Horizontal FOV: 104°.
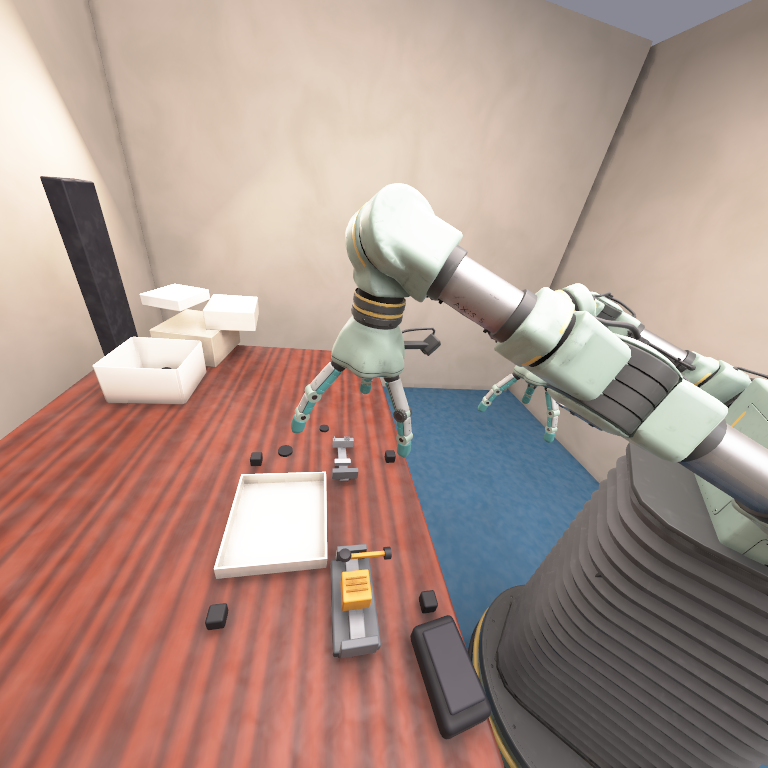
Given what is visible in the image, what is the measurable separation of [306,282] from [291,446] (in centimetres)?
161.1

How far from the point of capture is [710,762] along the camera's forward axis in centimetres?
59.1

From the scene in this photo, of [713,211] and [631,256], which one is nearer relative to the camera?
[713,211]

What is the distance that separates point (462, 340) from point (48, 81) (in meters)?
2.633

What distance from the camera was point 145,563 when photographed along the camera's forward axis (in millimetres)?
564

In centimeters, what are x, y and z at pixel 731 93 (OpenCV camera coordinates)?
(171.0, -142.9, 146.8)

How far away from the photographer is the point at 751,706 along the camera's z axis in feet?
1.676

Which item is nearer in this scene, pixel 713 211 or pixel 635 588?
pixel 635 588

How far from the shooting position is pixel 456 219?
6.960ft

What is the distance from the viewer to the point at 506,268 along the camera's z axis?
237.4 centimetres

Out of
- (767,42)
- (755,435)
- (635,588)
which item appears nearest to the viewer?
(755,435)

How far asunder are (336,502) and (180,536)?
0.327 m

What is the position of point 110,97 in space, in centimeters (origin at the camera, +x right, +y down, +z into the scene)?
(-140.5, -147.2, 153.3)

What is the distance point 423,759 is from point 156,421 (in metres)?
0.960

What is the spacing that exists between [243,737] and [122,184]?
93.39 inches

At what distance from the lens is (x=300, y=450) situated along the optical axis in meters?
0.871

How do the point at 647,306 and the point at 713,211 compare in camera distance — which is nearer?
the point at 713,211

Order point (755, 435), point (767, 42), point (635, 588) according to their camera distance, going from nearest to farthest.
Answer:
point (755, 435)
point (635, 588)
point (767, 42)

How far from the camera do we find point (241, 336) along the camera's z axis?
90.20 inches

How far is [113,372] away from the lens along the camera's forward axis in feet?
2.861

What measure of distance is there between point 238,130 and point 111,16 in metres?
0.614

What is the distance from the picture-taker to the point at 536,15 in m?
1.647

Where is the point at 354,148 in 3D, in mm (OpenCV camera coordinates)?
(-179, -1431, 1813)
